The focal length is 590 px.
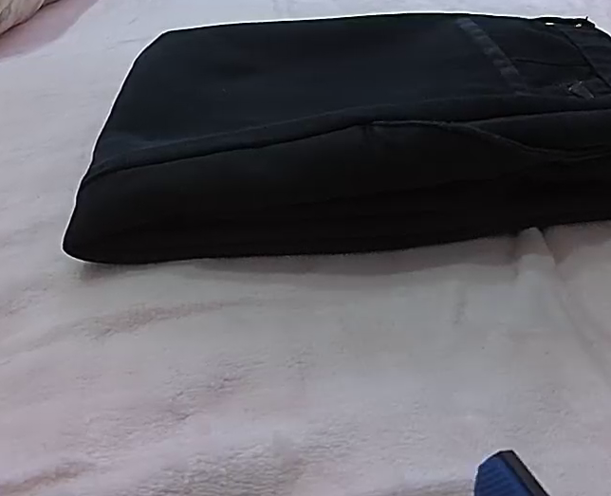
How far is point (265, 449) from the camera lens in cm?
14.8

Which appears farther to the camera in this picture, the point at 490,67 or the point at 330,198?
the point at 490,67

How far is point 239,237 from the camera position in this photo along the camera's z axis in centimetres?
22.3

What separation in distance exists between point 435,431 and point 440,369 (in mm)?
26

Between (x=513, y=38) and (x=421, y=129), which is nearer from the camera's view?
(x=421, y=129)

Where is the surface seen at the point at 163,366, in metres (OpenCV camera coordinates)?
(-0.043, 0.036, 0.174)

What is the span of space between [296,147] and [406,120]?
45 mm

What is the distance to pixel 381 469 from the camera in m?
0.143

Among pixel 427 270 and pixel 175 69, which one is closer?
pixel 427 270

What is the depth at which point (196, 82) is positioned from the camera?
0.316 metres

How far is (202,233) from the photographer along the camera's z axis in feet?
0.728

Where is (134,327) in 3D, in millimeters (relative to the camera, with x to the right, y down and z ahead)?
(-57, 27, 190)

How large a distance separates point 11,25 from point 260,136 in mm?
670

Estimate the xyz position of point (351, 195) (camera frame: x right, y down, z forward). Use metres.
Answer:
(0.017, -0.020, 0.219)

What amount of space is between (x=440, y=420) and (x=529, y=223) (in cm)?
12.0

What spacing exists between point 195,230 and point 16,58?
52.0cm

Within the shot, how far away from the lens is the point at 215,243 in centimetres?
22.3

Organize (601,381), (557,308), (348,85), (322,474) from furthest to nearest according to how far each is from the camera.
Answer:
(348,85) > (557,308) > (601,381) > (322,474)

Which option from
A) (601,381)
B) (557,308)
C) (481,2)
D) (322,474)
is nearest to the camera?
(322,474)

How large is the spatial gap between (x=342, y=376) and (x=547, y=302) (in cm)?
8.7

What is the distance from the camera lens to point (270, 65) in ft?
1.080

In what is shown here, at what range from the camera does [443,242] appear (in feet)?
0.772

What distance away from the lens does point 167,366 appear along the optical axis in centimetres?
17.4
